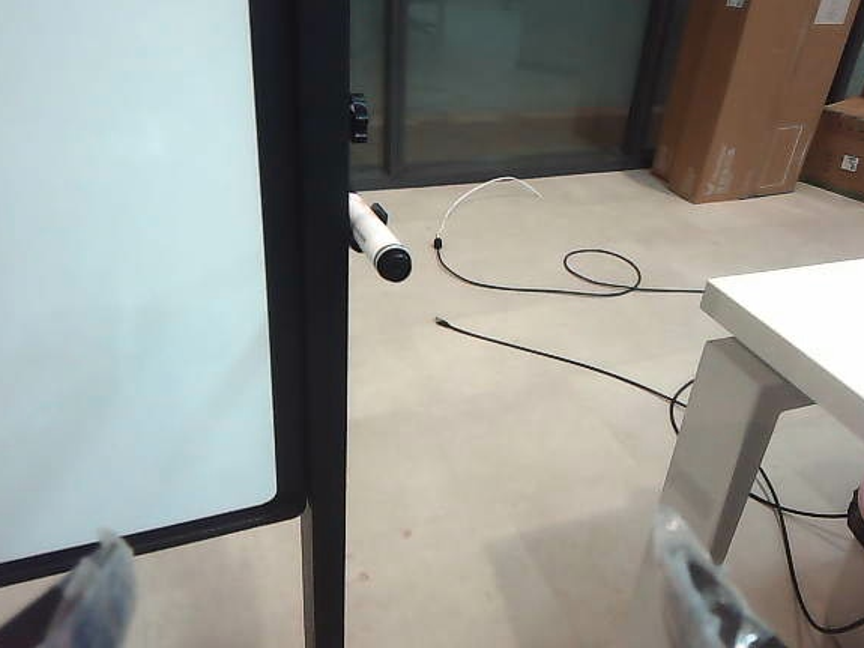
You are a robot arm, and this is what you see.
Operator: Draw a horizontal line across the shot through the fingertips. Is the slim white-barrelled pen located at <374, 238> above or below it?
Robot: Above
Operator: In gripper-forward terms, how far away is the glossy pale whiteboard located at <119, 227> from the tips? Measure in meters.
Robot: 0.193 m
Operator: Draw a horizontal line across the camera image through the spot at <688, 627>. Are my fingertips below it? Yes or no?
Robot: No
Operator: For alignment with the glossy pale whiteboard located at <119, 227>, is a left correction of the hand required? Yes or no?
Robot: Yes
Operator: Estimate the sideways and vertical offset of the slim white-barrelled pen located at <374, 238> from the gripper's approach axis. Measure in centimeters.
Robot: Left: 3.0 cm, then down: 5.5 cm
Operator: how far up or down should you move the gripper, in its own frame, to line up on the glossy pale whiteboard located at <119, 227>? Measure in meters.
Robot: Down: 0.048 m
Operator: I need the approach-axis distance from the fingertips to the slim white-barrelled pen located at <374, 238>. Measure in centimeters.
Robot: 19.8 cm
